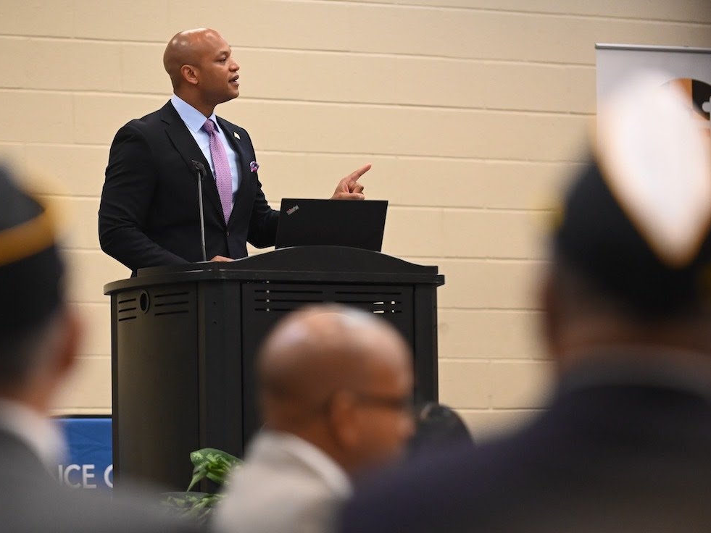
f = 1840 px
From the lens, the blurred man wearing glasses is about 2.9 m away.
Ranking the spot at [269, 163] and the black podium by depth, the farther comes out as the spot at [269, 163].
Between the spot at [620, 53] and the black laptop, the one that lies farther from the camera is the spot at [620, 53].
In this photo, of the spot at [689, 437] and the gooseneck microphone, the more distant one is the gooseneck microphone.
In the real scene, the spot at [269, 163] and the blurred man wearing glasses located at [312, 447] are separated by 3.7 m, point to point.
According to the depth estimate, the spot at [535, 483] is 2.4 m from the camera.
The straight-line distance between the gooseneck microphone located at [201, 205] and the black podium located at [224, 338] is 0.5 m.
